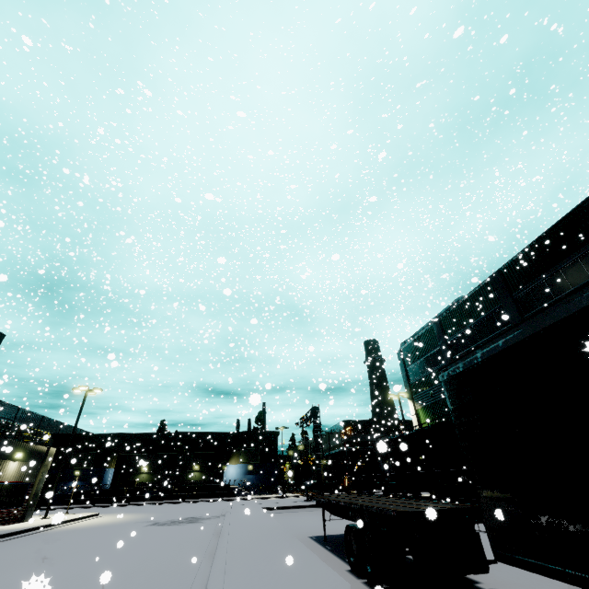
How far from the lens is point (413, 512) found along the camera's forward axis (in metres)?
6.65

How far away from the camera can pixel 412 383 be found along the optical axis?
3322cm

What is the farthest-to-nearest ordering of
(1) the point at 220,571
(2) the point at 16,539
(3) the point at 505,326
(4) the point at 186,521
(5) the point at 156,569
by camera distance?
(3) the point at 505,326 → (4) the point at 186,521 → (2) the point at 16,539 → (5) the point at 156,569 → (1) the point at 220,571

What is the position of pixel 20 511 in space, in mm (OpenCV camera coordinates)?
(-19988, 15823, 21500)

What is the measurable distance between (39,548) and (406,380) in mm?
32194

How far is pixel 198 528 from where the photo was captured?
1658cm

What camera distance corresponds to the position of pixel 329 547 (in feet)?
38.6

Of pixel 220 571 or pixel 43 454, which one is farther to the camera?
pixel 43 454

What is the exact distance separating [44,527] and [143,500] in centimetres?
2926

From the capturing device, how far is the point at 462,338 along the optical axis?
26297mm

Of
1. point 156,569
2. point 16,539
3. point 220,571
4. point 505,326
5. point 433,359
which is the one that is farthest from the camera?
point 433,359

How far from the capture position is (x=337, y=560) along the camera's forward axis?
9.72 m

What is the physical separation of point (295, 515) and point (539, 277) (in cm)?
2465

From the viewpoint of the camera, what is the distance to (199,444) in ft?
188

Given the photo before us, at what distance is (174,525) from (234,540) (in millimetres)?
10117

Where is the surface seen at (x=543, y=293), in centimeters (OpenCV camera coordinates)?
(1640, -9, 1941)

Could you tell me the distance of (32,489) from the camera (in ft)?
74.1

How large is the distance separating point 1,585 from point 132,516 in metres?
21.4

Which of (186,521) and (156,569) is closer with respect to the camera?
(156,569)

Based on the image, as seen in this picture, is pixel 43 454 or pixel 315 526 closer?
pixel 315 526

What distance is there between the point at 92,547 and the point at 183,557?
5708mm

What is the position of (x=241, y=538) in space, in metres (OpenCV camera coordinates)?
(-2.04, 9.41, 11.34)

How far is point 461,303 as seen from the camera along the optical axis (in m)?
26.5
